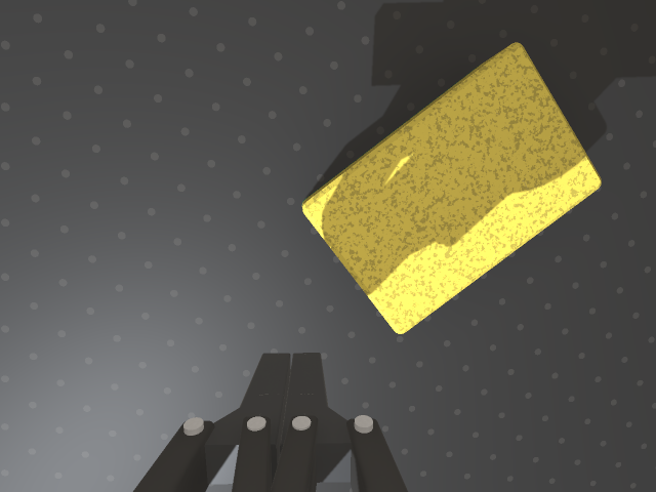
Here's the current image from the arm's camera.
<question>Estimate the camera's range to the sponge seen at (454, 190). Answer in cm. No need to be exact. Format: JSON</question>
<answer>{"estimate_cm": 15}</answer>
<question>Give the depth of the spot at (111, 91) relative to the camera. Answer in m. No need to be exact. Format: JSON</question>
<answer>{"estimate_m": 0.16}</answer>
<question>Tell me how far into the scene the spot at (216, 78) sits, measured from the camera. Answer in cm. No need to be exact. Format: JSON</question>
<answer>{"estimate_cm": 17}</answer>
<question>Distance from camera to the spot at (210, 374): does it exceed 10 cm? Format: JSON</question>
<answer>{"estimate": true}</answer>
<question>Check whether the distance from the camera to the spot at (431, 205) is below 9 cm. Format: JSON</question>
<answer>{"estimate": false}</answer>
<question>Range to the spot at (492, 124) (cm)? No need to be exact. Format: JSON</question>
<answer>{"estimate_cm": 15}</answer>
